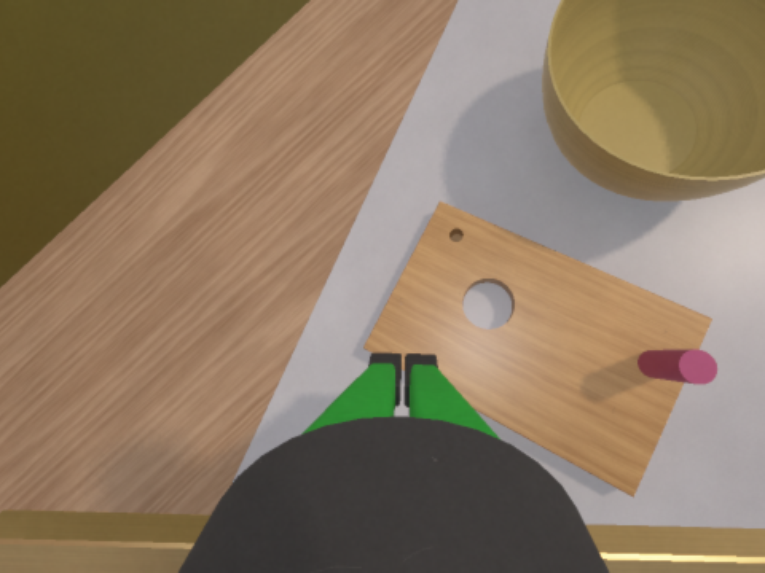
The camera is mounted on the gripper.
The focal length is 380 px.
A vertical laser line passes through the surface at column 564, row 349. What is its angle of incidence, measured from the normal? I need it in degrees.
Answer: Around 0°
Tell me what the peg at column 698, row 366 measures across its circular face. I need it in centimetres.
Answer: Around 1.2 cm
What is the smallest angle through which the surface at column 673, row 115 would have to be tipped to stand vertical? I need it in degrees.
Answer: Around 90°
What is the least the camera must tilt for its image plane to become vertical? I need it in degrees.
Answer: Around 74°
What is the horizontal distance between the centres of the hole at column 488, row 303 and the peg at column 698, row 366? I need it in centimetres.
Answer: Around 7.4 cm
